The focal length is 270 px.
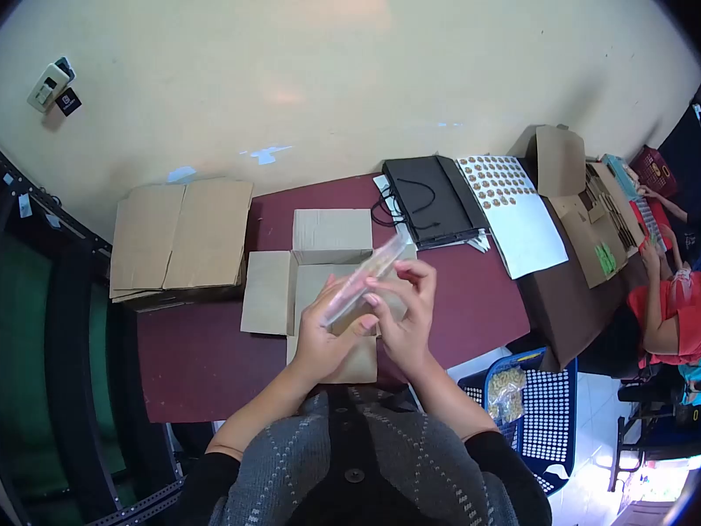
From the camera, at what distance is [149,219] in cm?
56.2

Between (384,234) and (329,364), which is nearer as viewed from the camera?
(329,364)

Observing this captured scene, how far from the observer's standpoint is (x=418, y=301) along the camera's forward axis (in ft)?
0.930

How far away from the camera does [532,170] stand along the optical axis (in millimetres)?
903

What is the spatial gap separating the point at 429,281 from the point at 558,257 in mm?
788

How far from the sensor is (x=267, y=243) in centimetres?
76.9

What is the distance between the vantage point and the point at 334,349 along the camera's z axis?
0.288 metres

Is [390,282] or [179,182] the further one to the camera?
[179,182]

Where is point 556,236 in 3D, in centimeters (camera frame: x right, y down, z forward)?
(76.9, -9.9, 78.0)

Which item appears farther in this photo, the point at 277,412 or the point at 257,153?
the point at 257,153

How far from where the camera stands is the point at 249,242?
0.774m

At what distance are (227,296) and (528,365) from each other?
3.546 ft

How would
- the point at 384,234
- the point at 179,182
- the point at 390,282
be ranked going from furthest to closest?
1. the point at 384,234
2. the point at 179,182
3. the point at 390,282

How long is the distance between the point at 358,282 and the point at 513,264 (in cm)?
67.3

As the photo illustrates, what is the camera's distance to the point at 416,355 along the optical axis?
1.001 ft

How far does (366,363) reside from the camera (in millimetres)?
515

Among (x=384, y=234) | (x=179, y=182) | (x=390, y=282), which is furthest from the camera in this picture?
(x=384, y=234)

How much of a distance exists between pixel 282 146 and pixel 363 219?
1.032 ft

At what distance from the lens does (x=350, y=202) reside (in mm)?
804

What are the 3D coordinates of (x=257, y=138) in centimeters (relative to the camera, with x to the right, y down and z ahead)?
(-25.0, -34.1, 64.4)

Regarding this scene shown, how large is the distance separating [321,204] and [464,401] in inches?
25.60

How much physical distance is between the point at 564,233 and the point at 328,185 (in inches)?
35.85

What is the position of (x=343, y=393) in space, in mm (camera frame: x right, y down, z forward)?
(-11, 250, 475)
